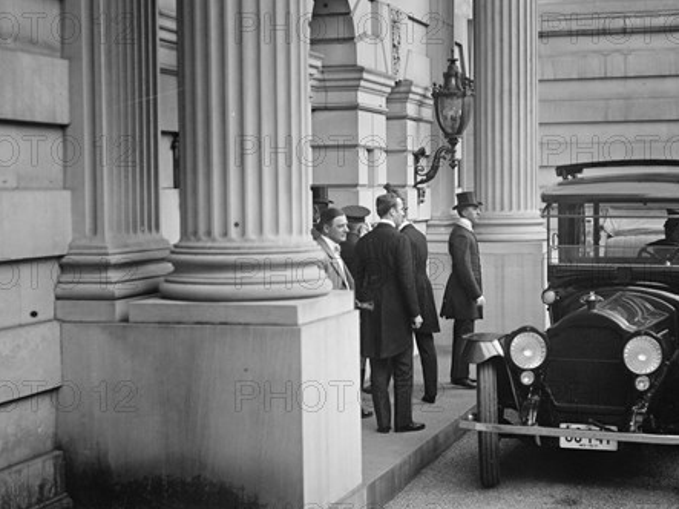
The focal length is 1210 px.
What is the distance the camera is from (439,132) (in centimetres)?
1660

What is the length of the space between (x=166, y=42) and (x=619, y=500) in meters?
4.78

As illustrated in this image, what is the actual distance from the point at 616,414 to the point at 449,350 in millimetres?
6228

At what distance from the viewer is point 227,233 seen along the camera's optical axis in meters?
7.24

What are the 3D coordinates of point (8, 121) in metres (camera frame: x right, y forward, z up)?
(-1.89, 7.00, 0.76)

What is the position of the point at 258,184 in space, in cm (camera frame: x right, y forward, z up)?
(-48, 723, 42)

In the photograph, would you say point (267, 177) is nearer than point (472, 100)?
Yes

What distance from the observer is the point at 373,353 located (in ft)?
31.9

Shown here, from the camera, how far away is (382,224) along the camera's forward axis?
999cm

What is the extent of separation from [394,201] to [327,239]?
2.30 ft

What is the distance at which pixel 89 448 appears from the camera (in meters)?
7.43

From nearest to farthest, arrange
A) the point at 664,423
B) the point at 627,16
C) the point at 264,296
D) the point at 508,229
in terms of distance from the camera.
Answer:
1. the point at 264,296
2. the point at 664,423
3. the point at 508,229
4. the point at 627,16

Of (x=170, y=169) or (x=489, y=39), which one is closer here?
(x=170, y=169)

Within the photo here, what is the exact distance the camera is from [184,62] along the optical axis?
7.34 meters

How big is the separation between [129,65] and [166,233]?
1712 mm

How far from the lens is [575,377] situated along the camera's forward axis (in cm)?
887

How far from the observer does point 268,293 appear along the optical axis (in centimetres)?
710

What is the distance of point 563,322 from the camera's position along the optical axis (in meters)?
9.02

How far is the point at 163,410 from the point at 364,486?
153 cm

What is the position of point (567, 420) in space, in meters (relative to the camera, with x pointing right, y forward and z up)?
(1.67, 8.85, -1.22)

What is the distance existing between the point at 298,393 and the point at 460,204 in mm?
5998

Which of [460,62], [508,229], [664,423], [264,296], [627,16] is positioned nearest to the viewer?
[264,296]

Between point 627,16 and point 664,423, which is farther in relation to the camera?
point 627,16
